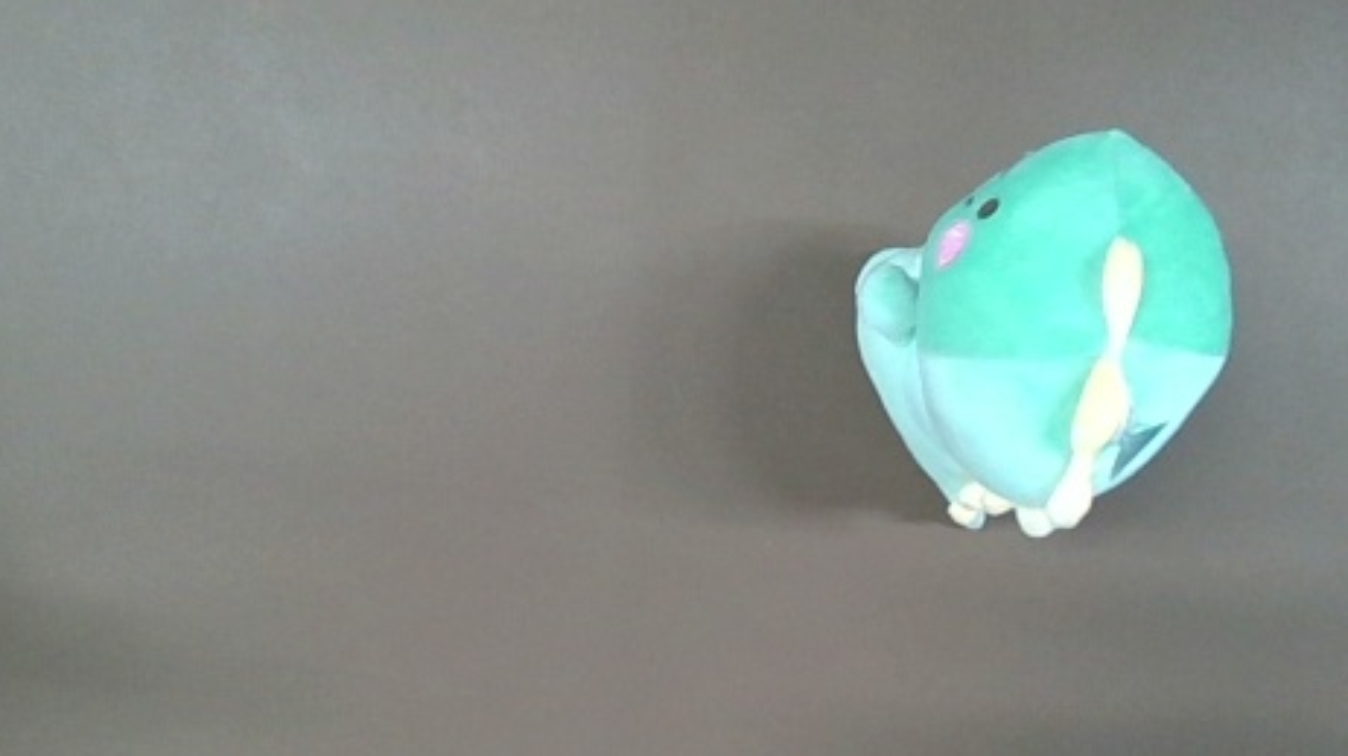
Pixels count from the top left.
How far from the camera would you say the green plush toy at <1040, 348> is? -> Somewhere near 36.1 centimetres.
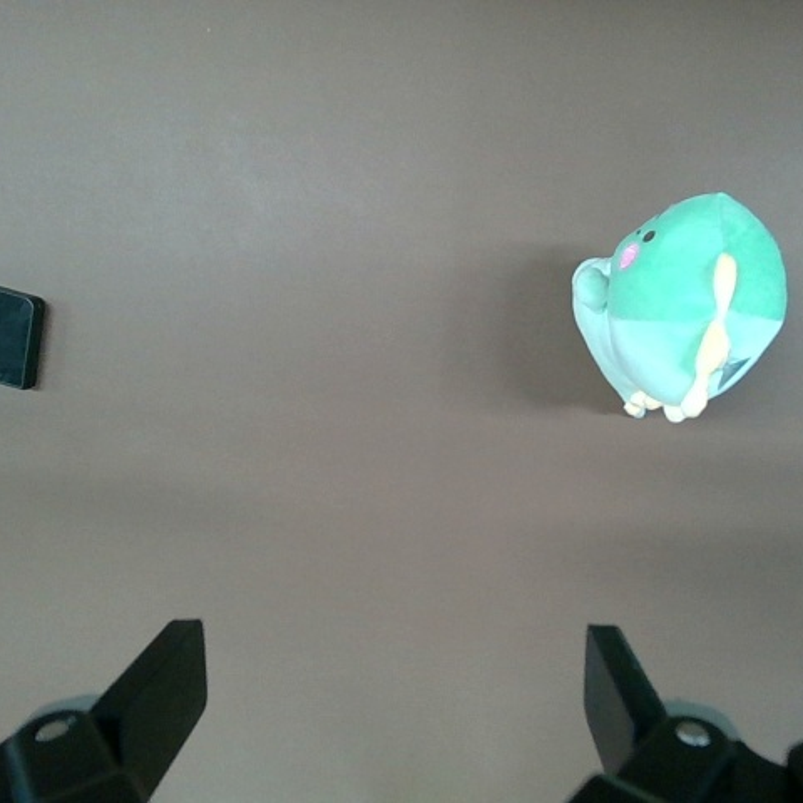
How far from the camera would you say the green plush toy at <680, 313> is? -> Somewhere near 36.5 centimetres.
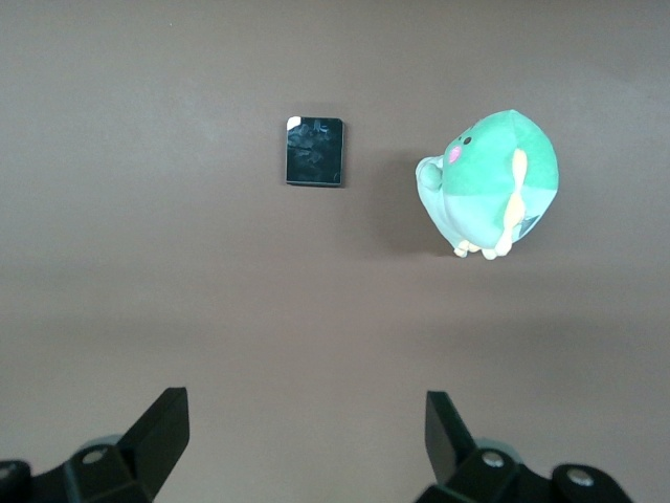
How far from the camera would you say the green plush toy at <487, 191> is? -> Somewhere near 35.4 centimetres.
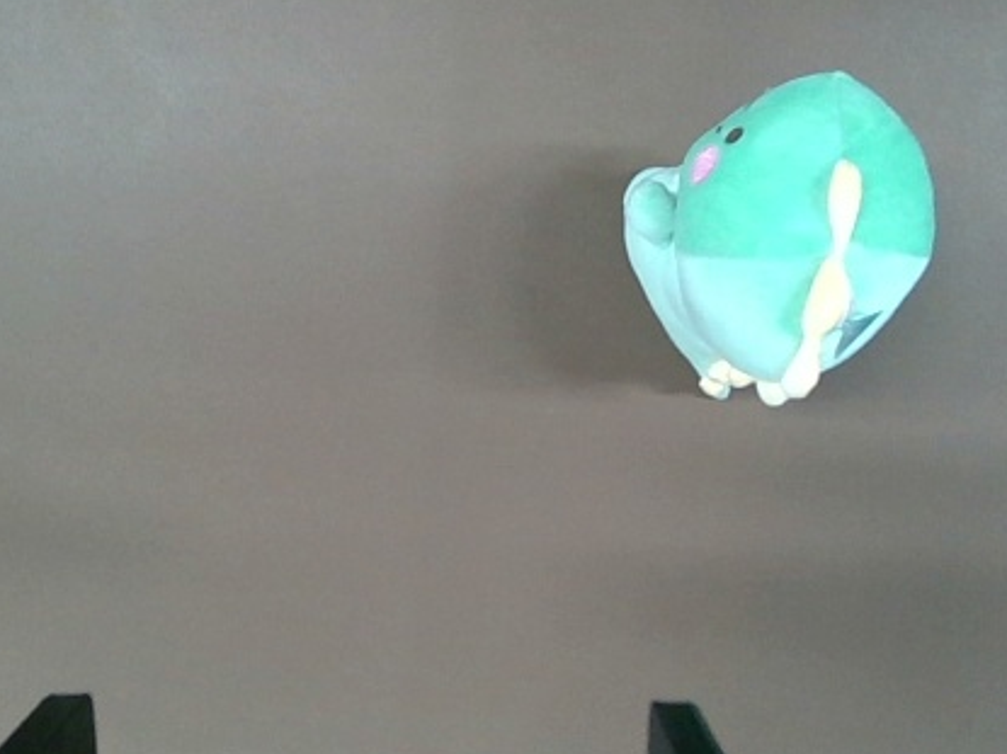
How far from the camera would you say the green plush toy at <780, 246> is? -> Somewhere near 36.4 centimetres.
